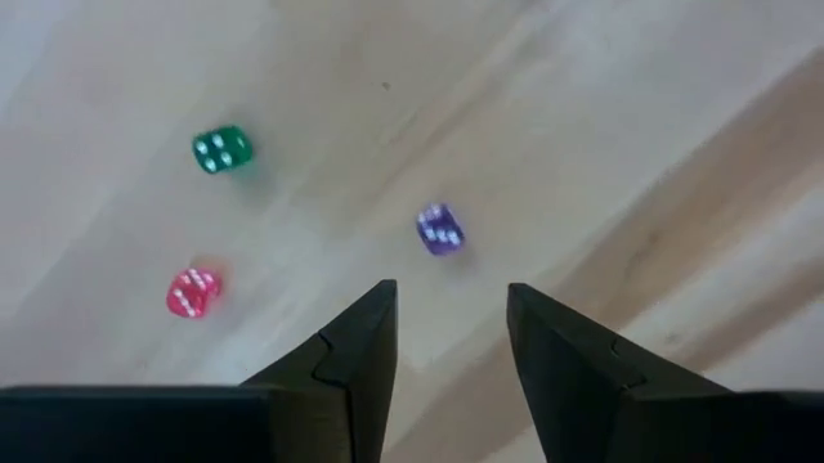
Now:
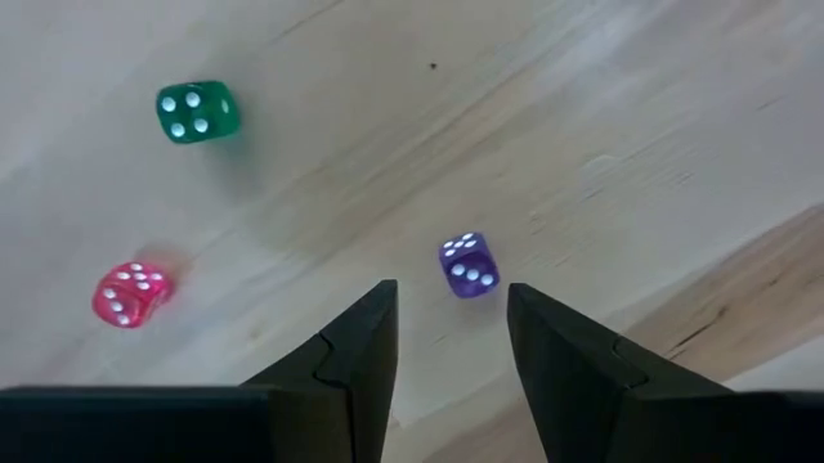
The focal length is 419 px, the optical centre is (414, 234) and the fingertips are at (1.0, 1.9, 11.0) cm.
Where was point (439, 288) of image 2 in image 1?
[420, 252]
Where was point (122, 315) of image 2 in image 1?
[190, 309]
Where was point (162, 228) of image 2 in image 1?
[207, 239]
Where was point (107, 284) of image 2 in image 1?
[175, 287]
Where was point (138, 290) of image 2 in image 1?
[197, 288]
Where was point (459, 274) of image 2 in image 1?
[432, 237]
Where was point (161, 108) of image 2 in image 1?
[196, 150]
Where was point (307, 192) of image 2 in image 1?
[309, 195]
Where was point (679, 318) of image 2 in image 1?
[620, 247]
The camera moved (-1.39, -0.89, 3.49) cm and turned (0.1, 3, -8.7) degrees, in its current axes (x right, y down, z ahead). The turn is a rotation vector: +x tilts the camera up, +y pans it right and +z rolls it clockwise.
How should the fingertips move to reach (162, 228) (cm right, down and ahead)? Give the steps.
Match in image 1: (207, 239)
Lens distortion: small
Corrected for the turn = (207, 239) rotated by (-0.1, -3, 8.7) degrees = (181, 206)
Shift in y = 206 − 228 = -22 px
Pixels from centre = 206 − 234 = -28 px
Depth = (focal length × move down − pixels from centre × move ahead) / shift = (419 × (-0.89) − (-28) × 3.49) / (-22) = (-372.91 − (-97.72)) / (-22) = -275.19 / (-22) = 12.5 cm
Right of the camera = (x − centre x) × depth / focal length = (162 − 414) × 12.5 / 419 = -7.5 cm
Down from the camera = (y − centre y) × depth / focal length = (228 − 234) × 12.5 / 419 = -0.2 cm
Offset = (right, down, depth) − fingertips = (-7.5, -0.2, 12.5) − (1.0, 1.9, 11.0) = (-8.5, -2.1, 1.5) cm
Would closing now pinch that exact spot? no
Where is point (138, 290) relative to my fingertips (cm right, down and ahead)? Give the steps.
Match in image 1: (197, 288)
Lens distortion: small
Corrected for the turn = (197, 288) rotated by (-0.1, -3, 8.7) degrees = (162, 254)
Shift in y = 254 − 290 = -36 px
Pixels from centre = 254 − 234 = 20 px
Depth = (focal length × move down − pixels from centre × move ahead) / shift = (419 × (-0.89) − 20 × 3.49) / (-36) = (-372.91 − 69.8) / (-36) = -442.71 / (-36) = 12.3 cm
Right of the camera = (x − centre x) × depth / focal length = (138 − 414) × 12.3 / 419 = -8.1 cm
Down from the camera = (y − centre y) × depth / focal length = (290 − 234) × 12.3 / 419 = 1.6 cm
Offset = (right, down, depth) − fingertips = (-8.1, 1.6, 12.3) − (1.0, 1.9, 11.0) = (-9.1, -0.3, 1.3) cm
Would closing now pinch that exact spot? no
